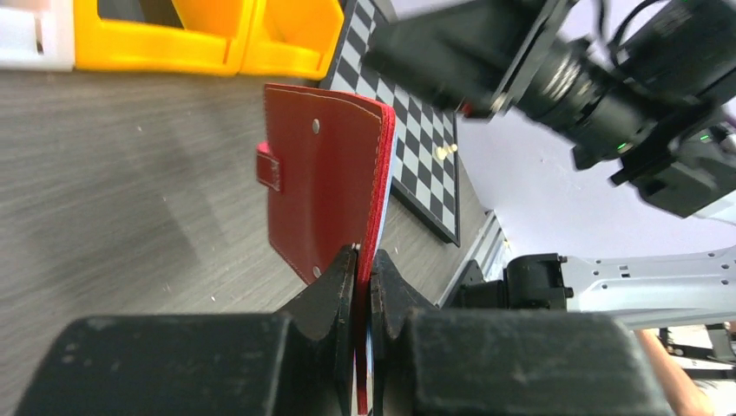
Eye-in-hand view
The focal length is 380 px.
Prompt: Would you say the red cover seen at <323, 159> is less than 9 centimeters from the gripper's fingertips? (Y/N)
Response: Y

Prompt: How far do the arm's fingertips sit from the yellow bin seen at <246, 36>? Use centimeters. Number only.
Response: 23.5

